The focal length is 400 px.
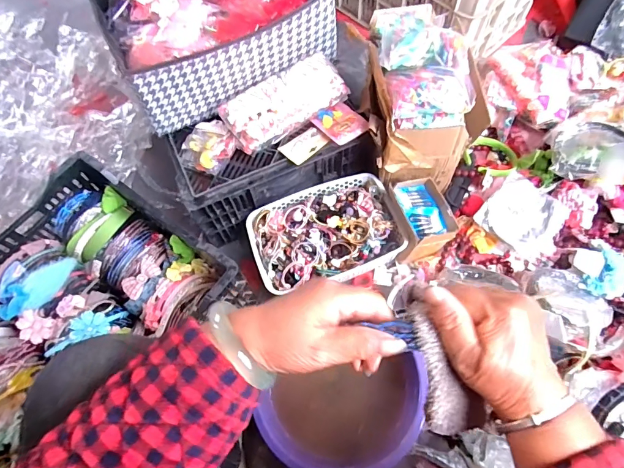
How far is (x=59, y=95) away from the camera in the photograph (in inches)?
37.51

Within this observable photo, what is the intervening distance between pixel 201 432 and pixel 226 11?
0.717 metres

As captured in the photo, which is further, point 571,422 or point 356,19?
point 356,19

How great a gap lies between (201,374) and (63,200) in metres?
0.650

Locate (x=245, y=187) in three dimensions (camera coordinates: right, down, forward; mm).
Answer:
(-127, -89, 753)

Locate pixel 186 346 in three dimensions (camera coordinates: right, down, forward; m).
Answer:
(-0.087, 0.078, 0.275)

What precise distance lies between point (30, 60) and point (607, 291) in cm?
147.0

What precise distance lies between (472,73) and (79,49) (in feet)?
3.461

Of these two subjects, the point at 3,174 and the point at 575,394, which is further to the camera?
the point at 3,174

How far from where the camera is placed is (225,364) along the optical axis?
0.269 m

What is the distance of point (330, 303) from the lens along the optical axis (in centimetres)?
28.4

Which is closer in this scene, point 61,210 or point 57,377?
point 57,377

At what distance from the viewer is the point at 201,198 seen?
74.3 cm

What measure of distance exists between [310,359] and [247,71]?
60.9 centimetres

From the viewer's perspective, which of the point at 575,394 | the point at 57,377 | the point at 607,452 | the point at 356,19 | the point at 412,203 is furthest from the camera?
the point at 356,19

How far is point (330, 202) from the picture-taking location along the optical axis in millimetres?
821

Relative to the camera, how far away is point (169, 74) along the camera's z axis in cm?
65.4

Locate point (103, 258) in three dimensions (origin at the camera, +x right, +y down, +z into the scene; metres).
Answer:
(-0.389, 0.046, 0.739)

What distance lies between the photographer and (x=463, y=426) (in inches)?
12.31

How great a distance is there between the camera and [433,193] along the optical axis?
31.74 inches

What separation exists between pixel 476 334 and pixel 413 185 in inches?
23.17

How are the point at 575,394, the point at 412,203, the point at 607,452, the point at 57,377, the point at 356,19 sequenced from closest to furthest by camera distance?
the point at 607,452 < the point at 57,377 < the point at 575,394 < the point at 412,203 < the point at 356,19

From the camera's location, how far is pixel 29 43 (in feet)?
3.546
